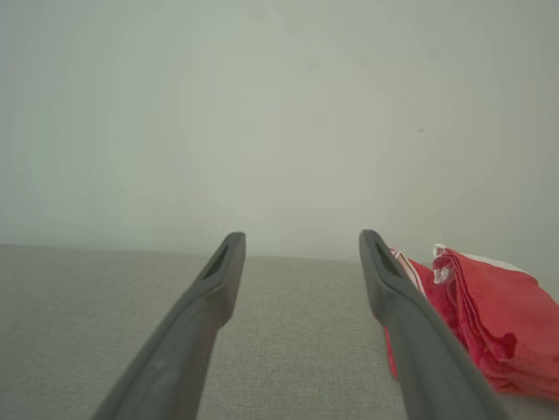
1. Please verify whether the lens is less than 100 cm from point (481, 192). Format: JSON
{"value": true}
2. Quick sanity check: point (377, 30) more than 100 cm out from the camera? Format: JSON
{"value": false}
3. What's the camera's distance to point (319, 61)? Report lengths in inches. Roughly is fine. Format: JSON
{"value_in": 20}
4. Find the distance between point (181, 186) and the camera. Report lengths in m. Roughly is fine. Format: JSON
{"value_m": 0.62}
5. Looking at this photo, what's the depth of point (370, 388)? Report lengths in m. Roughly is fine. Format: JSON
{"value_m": 0.23}
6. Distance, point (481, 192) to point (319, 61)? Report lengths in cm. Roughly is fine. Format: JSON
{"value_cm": 40}
